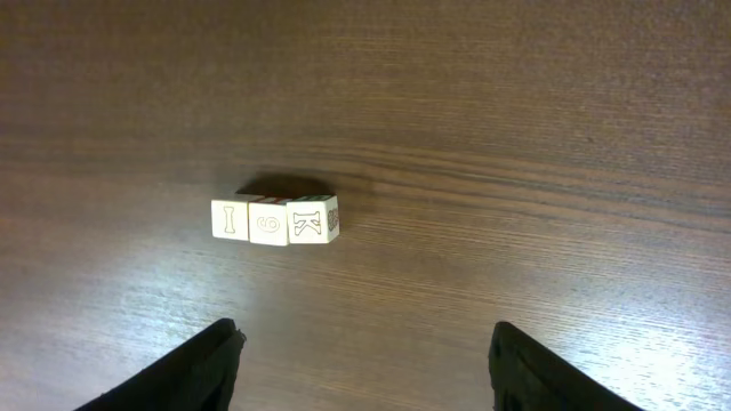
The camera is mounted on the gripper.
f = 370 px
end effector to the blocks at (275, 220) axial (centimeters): 16.6
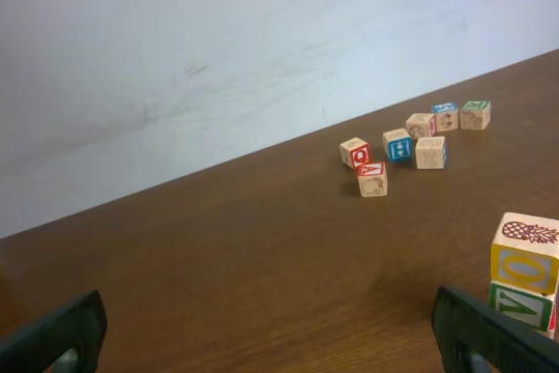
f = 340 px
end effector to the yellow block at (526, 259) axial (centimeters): 7.6
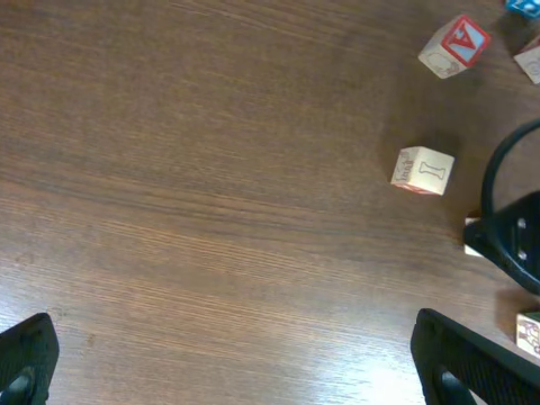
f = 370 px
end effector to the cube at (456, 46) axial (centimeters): 22.7
